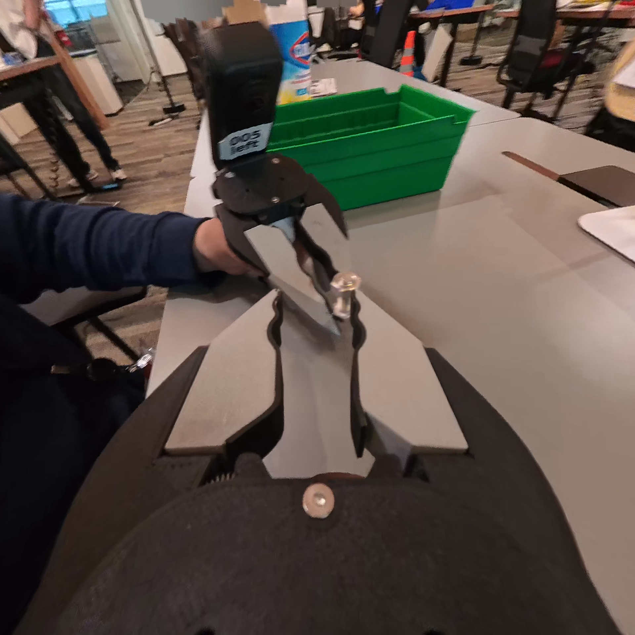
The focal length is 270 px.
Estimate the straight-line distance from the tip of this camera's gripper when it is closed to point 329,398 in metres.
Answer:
0.105

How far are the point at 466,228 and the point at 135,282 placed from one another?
430 millimetres

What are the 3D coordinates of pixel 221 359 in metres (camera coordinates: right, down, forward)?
(-0.032, 0.014, 0.088)

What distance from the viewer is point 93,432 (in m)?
0.264

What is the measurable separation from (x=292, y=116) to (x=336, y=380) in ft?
1.545

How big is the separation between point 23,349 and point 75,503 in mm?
317

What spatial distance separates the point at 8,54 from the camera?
1660mm

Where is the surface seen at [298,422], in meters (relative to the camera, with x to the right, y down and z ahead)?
(-0.015, 0.082, 0.209)

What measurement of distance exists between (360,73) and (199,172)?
99.7 centimetres

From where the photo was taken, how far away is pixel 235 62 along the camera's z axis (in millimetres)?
139

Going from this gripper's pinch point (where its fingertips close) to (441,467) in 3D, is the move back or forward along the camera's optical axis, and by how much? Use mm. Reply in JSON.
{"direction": "back", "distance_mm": 94}

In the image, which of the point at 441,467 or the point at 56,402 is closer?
the point at 441,467

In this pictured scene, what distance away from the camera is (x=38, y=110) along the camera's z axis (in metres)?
1.890

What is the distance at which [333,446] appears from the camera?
0.195 m

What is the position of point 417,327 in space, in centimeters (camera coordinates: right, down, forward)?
(9.6, 0.9, 25.7)

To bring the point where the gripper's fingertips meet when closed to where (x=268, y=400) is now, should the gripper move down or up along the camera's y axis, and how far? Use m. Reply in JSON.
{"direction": "down", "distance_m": 0.037}

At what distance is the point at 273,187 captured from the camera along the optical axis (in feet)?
0.689

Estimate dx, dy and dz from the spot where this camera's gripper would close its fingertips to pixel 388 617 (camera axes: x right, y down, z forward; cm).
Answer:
(1.0, 5.7, -11.5)

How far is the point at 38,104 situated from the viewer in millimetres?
1872

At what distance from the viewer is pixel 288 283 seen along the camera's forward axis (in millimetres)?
187

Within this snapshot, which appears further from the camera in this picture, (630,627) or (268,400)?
(630,627)

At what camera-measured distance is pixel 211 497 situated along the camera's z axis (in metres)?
0.050

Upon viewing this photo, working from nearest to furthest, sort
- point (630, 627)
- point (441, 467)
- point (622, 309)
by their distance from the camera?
point (441, 467)
point (630, 627)
point (622, 309)

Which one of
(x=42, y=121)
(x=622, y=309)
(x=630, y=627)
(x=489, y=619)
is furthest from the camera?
(x=42, y=121)

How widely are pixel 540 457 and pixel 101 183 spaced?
351.4 centimetres

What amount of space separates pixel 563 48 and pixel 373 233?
9.639 ft

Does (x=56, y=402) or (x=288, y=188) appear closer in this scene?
(x=288, y=188)
